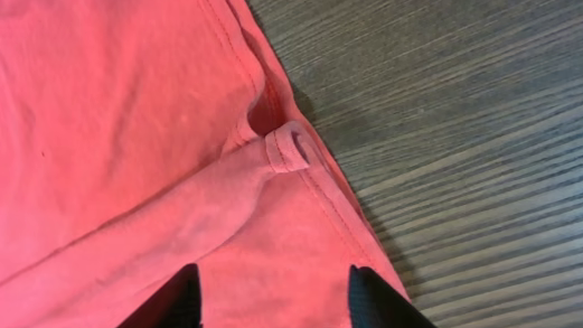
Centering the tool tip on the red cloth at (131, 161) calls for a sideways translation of ten centimetres left.
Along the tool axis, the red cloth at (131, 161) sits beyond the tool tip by fourteen centimetres.
